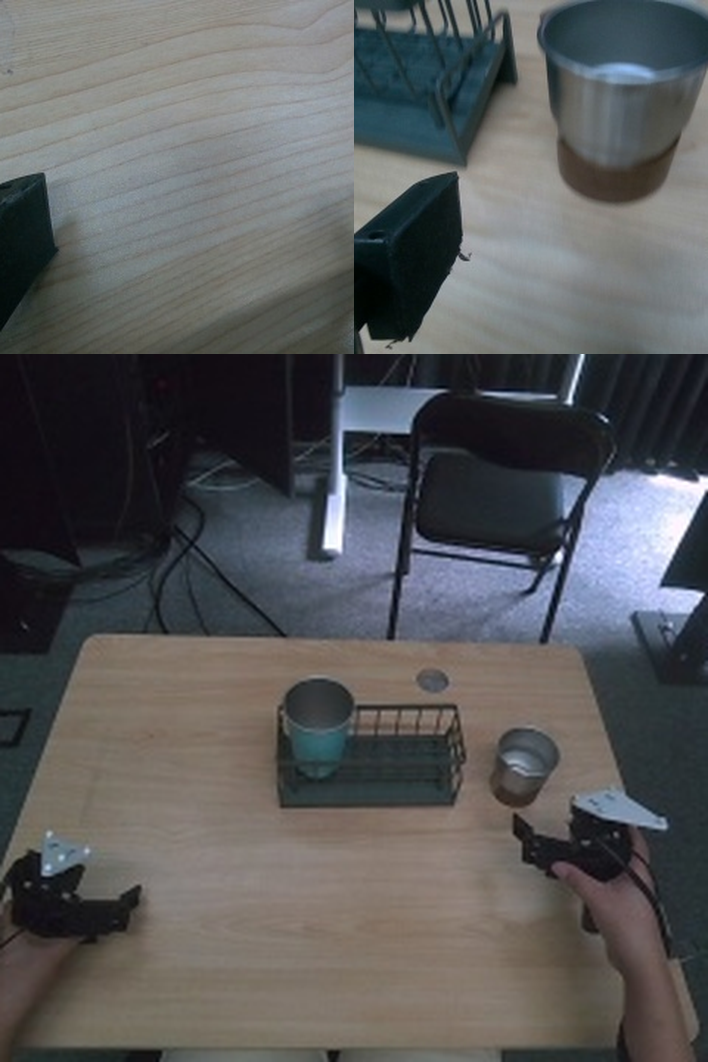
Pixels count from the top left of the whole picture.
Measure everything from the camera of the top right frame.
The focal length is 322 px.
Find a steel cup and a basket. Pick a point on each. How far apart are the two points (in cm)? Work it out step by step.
Steel cup: pixel (628, 95), depth ~ 11.9 cm
Basket: pixel (393, 95), depth ~ 21.4 cm
Gap in the image plane ~ 13.9 cm
Depth gap = 21.4 - 11.9 = 9.5 cm
Straight-line distance = sqrt(gap in the image plane**2 + depth gap**2) = sqrt(13.9**2 + 9.5**2) = 16.8 cm
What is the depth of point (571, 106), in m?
0.136
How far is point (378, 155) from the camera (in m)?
0.214
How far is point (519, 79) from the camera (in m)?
0.264
